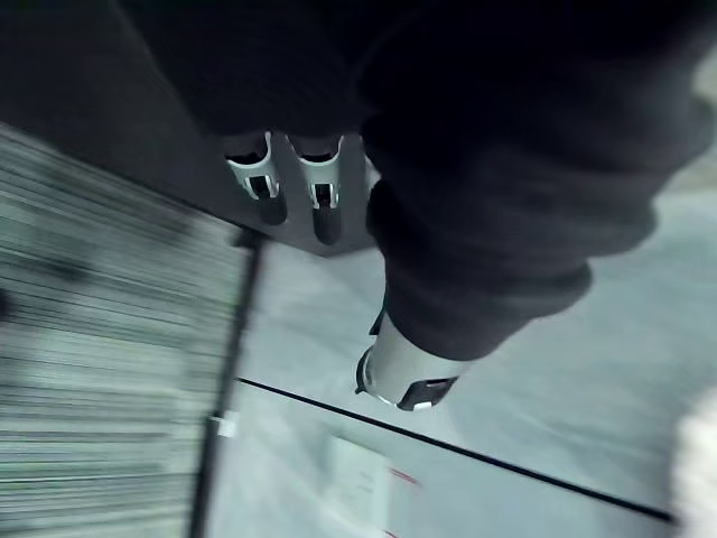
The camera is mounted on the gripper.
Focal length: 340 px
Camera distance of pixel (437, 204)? Approximately 2.5 inches.
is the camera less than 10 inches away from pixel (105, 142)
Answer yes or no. Yes.
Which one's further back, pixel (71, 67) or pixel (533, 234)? Pixel (71, 67).
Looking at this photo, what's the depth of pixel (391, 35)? Approximately 2.3 inches.
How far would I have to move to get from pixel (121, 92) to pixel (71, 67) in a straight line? Approximately 0.7 inches.
